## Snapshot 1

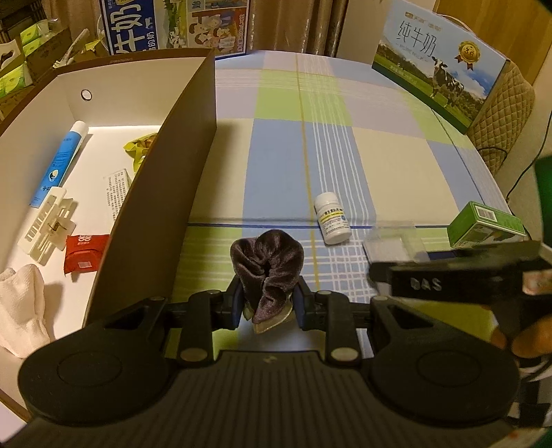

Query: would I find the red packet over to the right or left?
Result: left
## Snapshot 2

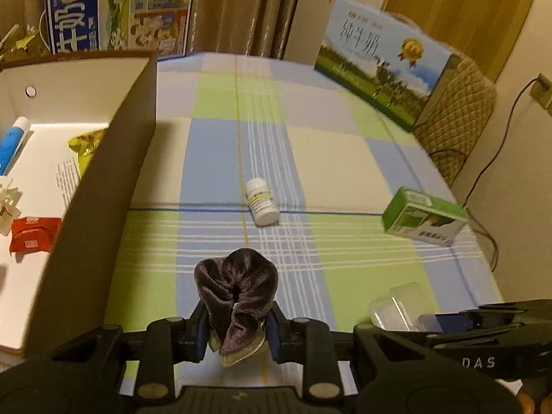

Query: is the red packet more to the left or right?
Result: left
